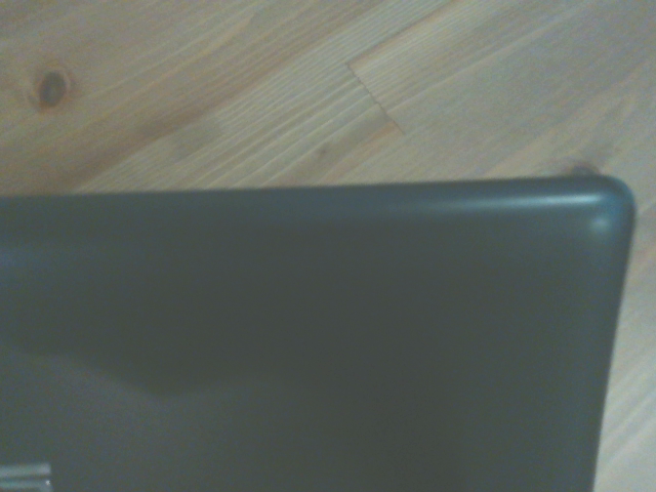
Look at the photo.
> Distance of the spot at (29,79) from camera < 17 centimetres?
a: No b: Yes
a: No
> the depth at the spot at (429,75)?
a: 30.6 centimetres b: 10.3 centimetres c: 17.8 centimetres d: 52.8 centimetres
a: 30.6 centimetres
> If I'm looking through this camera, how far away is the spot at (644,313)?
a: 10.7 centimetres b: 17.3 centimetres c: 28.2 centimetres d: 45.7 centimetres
c: 28.2 centimetres
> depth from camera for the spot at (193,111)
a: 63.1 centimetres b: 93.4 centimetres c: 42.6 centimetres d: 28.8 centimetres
d: 28.8 centimetres
